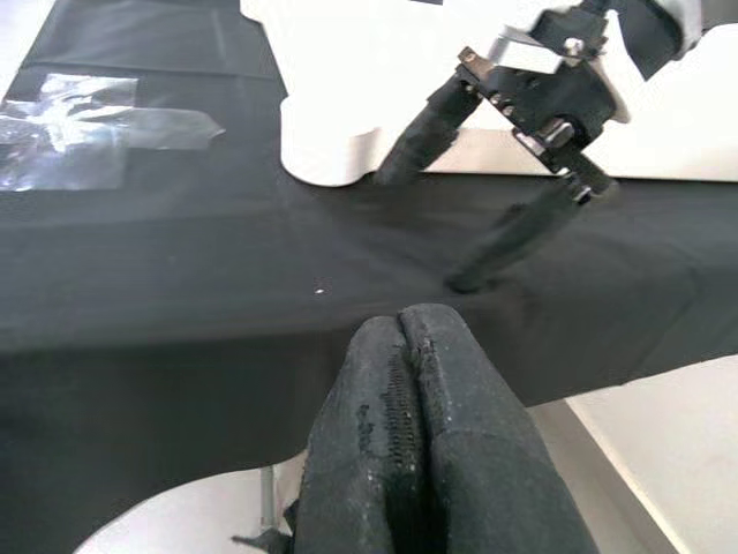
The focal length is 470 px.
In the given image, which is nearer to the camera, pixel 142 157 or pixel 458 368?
pixel 458 368

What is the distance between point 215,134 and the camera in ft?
0.90

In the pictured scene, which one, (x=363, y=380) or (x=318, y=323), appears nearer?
(x=363, y=380)

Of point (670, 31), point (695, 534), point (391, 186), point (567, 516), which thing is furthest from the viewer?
point (695, 534)

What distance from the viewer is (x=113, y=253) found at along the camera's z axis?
0.649ft

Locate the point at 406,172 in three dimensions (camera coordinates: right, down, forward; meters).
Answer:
(0.019, -0.053, 0.245)

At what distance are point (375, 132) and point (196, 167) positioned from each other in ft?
0.32

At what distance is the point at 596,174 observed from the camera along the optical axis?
16.6 centimetres

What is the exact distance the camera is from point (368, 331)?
0.09 metres

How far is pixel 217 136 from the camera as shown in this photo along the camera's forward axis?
0.27 metres

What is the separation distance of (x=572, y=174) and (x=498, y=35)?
0.179ft

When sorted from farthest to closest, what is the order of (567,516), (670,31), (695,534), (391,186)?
(695,534) > (391,186) > (670,31) > (567,516)

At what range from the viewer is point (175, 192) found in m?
0.23

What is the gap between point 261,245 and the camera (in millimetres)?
219

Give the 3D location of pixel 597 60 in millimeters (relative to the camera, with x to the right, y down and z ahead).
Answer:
(86, -81, 177)

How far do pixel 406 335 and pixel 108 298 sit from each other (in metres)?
0.15

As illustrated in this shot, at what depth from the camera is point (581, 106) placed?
18.6 cm

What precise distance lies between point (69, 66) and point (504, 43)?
0.28m

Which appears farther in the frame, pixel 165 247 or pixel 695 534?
pixel 695 534

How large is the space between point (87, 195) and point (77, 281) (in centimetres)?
5.3

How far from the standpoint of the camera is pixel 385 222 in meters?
0.24

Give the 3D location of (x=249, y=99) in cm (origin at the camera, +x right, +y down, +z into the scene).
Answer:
(-7.9, -11.5, 30.8)

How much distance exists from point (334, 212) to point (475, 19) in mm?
114
